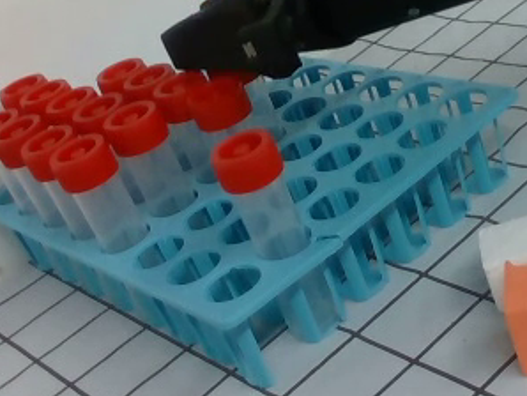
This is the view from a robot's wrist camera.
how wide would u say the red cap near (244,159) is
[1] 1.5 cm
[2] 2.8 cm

2

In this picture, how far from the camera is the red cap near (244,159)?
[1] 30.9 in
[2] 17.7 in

2

